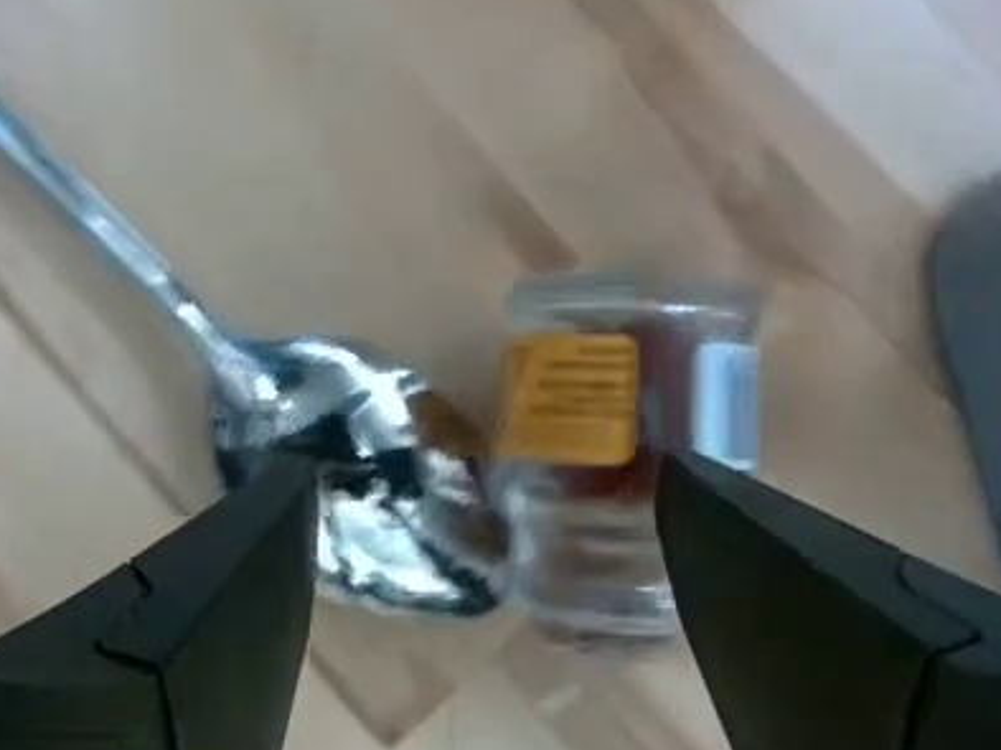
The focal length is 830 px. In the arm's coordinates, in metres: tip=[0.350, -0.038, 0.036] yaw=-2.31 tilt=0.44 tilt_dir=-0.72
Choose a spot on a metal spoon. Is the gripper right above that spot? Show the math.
Metal spoon: pixel (311, 397)
Where the gripper would land: (497, 488)
Gap right in the image ~ -0.031 m
Gap up in the image ~ 0.015 m
Image right, in the arm's axes = (cos(yaw), sin(yaw)) = (cos(-2.31), sin(-2.31)) = (-0.674, -0.739)
Image up, in the arm's axes = (-sin(yaw), cos(yaw)) = (0.739, -0.674)
Move = gap right * image right + gap up * image up = -0.031 * (-0.674, -0.739) + 0.015 * (0.739, -0.674) = (0.032, 0.013) m
Target = tip + move = (0.350, -0.038) + (0.032, 0.013) = (0.382, -0.025) m
Length of the move = sqrt(0.032**2 + 0.013**2) = 0.035 m
Lined up (within 0.02 m)? 0.035 >= 0.02, so no
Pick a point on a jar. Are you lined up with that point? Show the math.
Jar: pixel (631, 359)
Where the gripper would land: (497, 488)
Gap right in the image ~ 0.018 m
Gap up in the image ~ 0.019 m
Image right, in the arm's axes = (cos(yaw), sin(yaw)) = (cos(-2.31), sin(-2.31)) = (-0.674, -0.739)
Image up, in the arm's axes = (-sin(yaw), cos(yaw)) = (0.739, -0.674)
Move = gap right * image right + gap up * image up = 0.018 * (-0.674, -0.739) + 0.019 * (0.739, -0.674) = (0.002, -0.026) m
Target = tip + move = (0.350, -0.038) + (0.002, -0.026) = (0.352, -0.064) m
Length of the move = sqrt(0.002**2 + (-0.026)**2) = 0.026 m
Lined up (within 0.02 m)? 0.026 >= 0.02, so no
